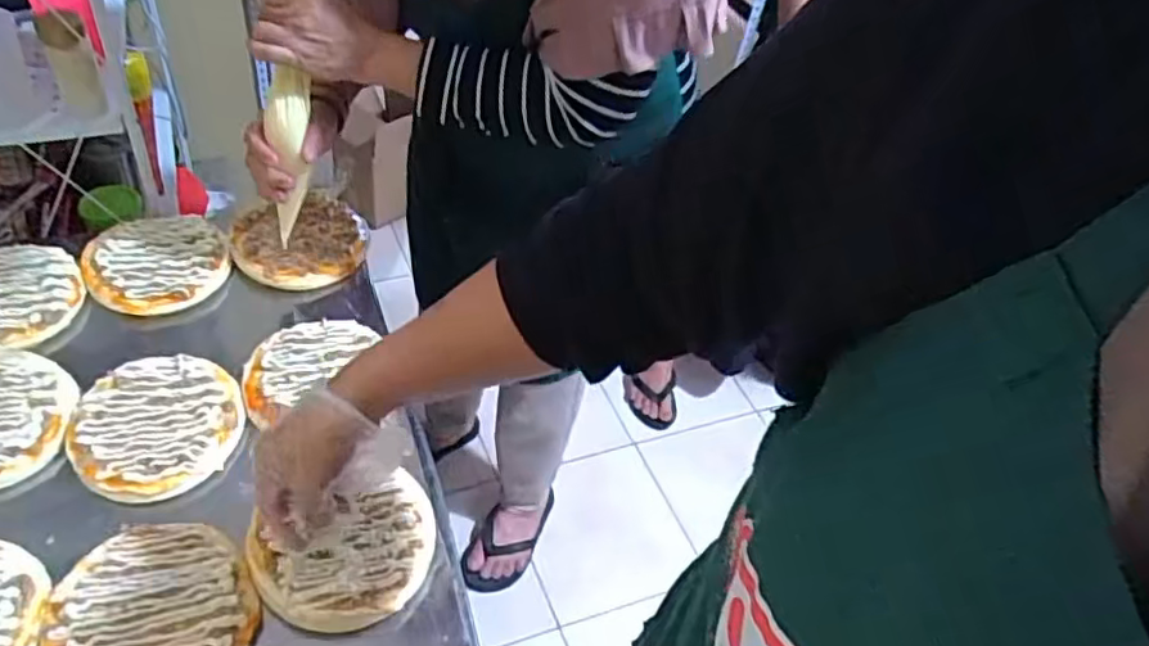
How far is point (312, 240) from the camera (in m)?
0.885
